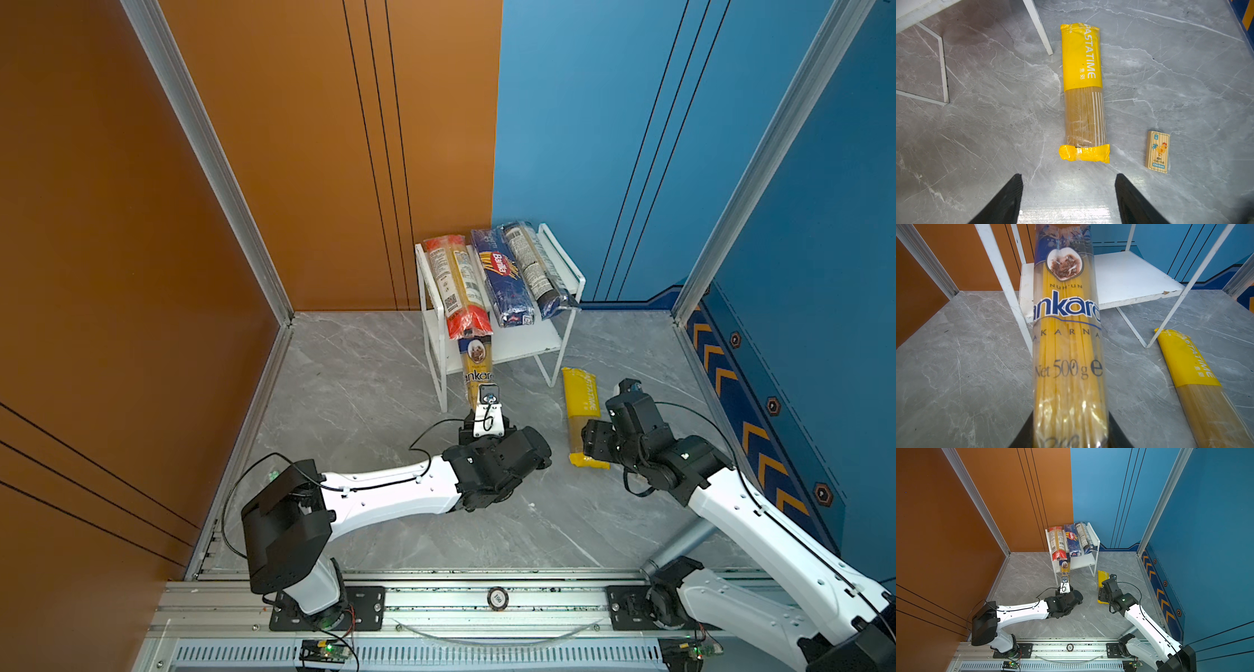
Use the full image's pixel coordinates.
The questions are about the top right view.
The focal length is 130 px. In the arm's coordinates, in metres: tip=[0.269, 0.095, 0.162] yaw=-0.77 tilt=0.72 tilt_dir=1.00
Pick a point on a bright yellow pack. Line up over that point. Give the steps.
Bright yellow pack: pixel (1082, 77)
Where the gripper would land: (1081, 158)
Offset right in the picture ~ 0.004 m
Offset up in the picture ~ 0.136 m
Picture right, in the arm's axes = (cos(yaw), sin(yaw)) = (cos(-0.77), sin(-0.77)) = (0.718, -0.696)
Picture up, in the arm's axes = (-sin(yaw), cos(yaw)) = (0.696, 0.718)
Move = offset right * picture right + offset up * picture up = 0.004 * (0.718, -0.696) + 0.136 * (0.696, 0.718) = (0.098, 0.095) m
Goal = tip + move = (0.269, 0.095) + (0.098, 0.095) = (0.367, 0.190) m
Distance to move = sqrt(0.098**2 + 0.095**2) = 0.136 m
Already lined up (within 0.02 m)? 0.136 >= 0.02, so no
